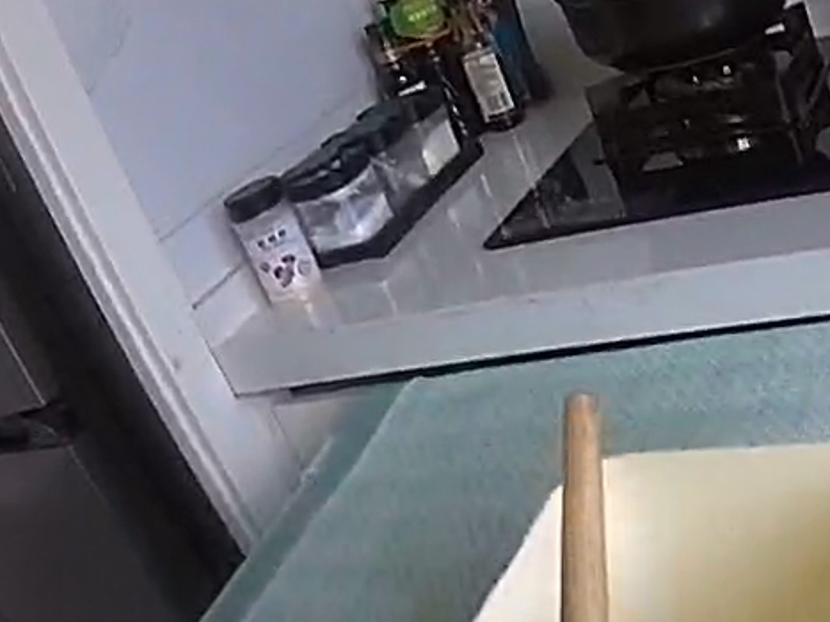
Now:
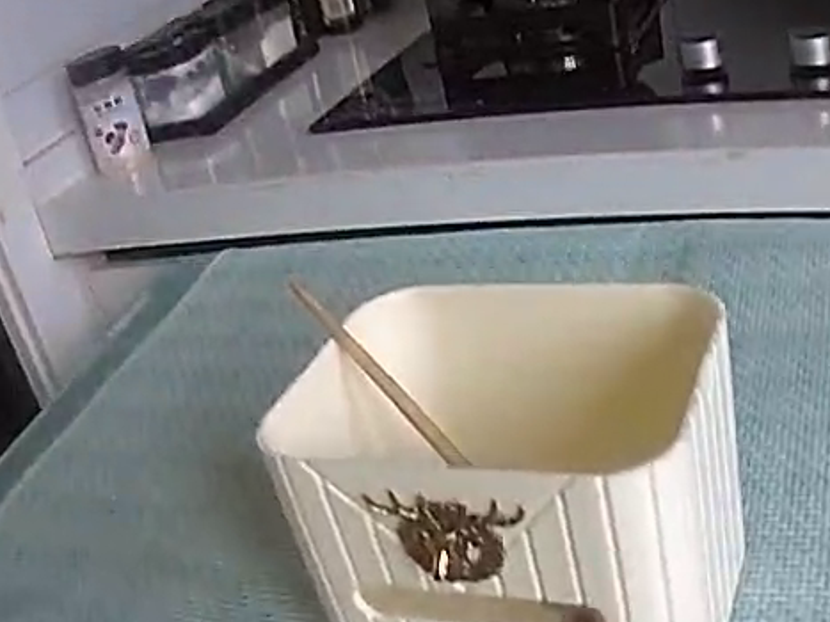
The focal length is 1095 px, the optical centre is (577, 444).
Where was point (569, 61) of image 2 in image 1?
[742, 141]
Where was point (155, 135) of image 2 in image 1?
[325, 263]
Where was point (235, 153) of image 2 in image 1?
[411, 273]
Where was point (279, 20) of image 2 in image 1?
[438, 125]
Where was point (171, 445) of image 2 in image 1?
[375, 606]
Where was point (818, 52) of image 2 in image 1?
out of view
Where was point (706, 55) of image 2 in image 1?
out of view
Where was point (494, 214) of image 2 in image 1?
[686, 324]
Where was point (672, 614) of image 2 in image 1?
out of view
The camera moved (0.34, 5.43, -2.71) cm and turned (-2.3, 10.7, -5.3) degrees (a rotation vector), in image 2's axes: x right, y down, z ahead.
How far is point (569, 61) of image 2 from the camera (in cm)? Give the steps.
Same point in image 1: (742, 141)
Lens distortion: too large to triangulate
Depth: about 94.1 cm
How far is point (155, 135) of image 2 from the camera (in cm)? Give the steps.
Same point in image 1: (325, 263)
Lens distortion: too large to triangulate
Depth: about 96.8 cm
